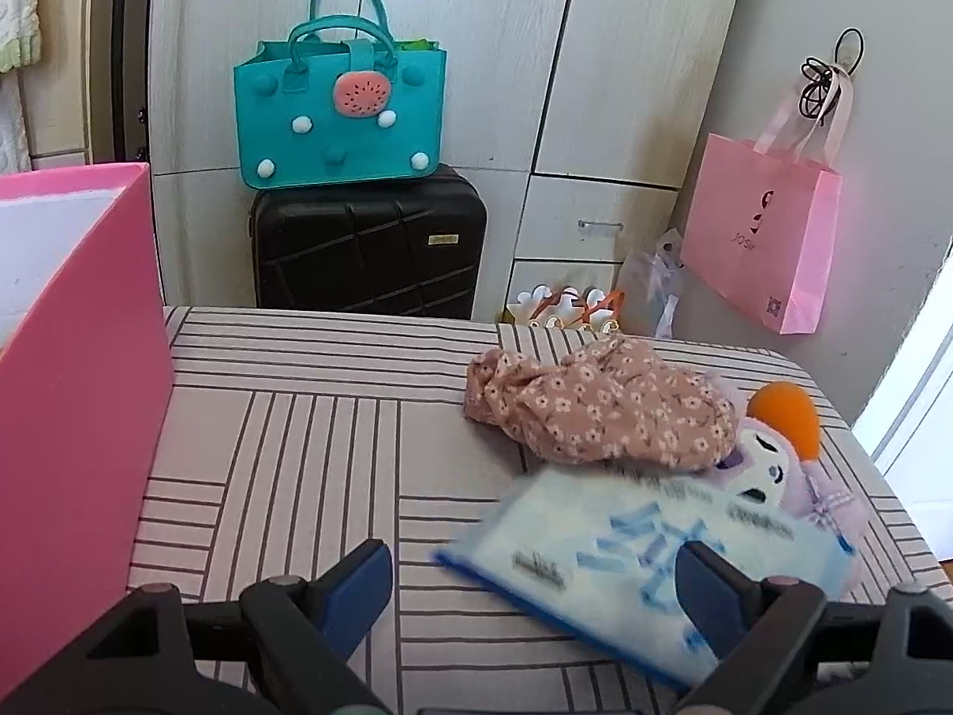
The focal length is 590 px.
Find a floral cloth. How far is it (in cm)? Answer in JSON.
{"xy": [610, 402], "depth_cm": 22.0}
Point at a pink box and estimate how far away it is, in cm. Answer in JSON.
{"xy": [35, 441], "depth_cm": 10.6}
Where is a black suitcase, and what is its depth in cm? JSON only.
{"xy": [395, 245], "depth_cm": 81.5}
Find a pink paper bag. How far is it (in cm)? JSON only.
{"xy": [759, 237], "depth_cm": 83.8}
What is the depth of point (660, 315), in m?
1.163
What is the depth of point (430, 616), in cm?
19.3
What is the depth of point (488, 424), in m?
0.273
